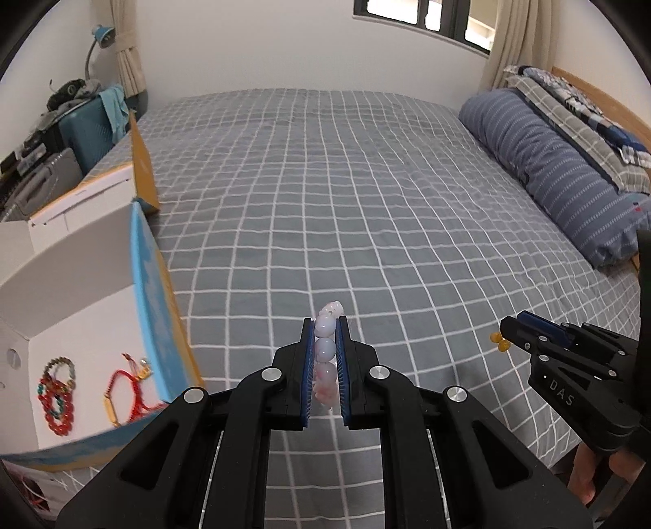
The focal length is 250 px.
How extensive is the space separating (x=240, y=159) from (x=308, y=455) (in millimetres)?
596

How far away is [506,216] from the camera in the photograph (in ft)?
1.537

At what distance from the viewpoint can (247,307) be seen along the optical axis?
27.4 centimetres

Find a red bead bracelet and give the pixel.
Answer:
[56, 407]

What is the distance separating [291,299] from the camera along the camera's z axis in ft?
0.944

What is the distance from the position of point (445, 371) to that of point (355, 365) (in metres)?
0.217

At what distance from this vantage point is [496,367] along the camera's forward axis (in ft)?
0.784

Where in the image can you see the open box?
[81,318]

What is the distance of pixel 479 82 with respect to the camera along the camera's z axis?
32.00 inches

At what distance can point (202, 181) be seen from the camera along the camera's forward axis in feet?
1.535

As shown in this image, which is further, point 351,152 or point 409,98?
point 409,98

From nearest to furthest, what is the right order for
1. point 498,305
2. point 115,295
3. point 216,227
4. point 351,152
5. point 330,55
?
point 115,295, point 498,305, point 216,227, point 351,152, point 330,55

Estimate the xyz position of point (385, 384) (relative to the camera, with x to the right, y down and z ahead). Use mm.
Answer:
(19, 35, 68)

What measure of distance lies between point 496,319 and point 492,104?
0.890m

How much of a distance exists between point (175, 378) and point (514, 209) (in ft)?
2.429

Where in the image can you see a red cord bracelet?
[125,390]

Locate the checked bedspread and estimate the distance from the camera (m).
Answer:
(366, 183), 0.491 m

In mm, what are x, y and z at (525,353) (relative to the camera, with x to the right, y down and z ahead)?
(281, 120, 249)

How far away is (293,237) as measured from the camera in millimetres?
359

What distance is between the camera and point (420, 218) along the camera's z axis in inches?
16.55

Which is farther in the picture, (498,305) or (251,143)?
(251,143)
